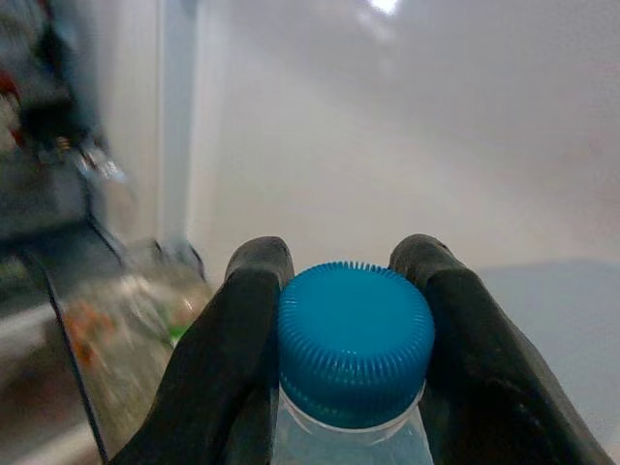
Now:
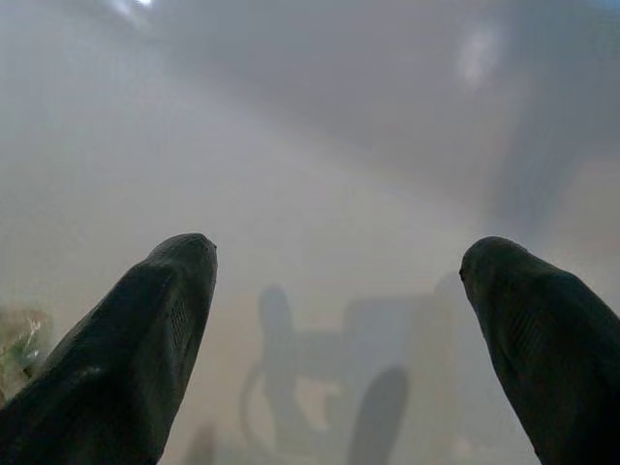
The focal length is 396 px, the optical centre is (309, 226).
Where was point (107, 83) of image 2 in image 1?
[342, 77]
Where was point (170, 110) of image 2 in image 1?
[411, 100]
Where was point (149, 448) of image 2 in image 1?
on the gripper
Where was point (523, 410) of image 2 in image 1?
on the gripper
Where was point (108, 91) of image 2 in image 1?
[344, 84]
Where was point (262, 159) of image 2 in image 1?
[523, 146]
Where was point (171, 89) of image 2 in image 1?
[415, 77]
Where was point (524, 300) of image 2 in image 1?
on the gripper
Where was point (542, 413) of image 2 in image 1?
on the gripper
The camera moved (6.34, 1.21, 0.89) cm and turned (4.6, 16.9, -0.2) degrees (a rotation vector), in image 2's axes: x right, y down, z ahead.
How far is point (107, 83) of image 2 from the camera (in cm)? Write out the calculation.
Match in image 1: (342, 77)
Lens distortion: small
Without the rotation = (342, 77) rotated by (-4.6, -16.9, 0.2) degrees = (225, 110)
Parallax in x = 225 - 107 = 118 px
Pixels from centre = 225 - 309 = -84 px
Depth = (focal length × move right - pixels from centre × move ahead) / parallax = (396 × 6.34 - (-84) × 0.89) / 118 = (2510.64 - (-74.76)) / 118 = 2585.4 / 118 = 21.9 cm
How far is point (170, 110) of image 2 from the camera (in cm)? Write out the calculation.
Match in image 1: (411, 100)
Lens distortion: small
Without the rotation = (411, 100) rotated by (-4.6, -16.9, 0.2) degrees = (291, 138)
Parallax in x = 291 - 170 = 121 px
Pixels from centre = 291 - 309 = -18 px
Depth = (focal length × move right - pixels from centre × move ahead) / parallax = (396 × 6.34 - (-18) × 0.89) / 121 = (2510.64 - (-16.02)) / 121 = 2526.66 / 121 = 20.9 cm
